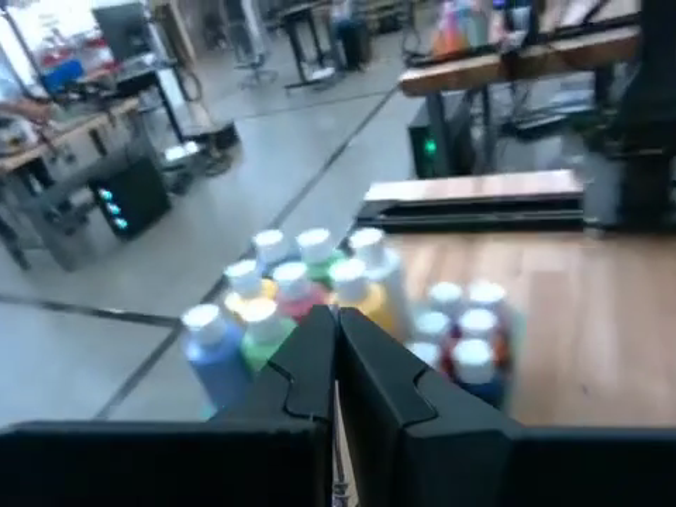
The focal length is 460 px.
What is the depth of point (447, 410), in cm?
6.1
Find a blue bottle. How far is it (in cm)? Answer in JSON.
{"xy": [213, 340], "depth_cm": 36.1}
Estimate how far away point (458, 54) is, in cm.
156.9
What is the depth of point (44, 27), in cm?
408.0
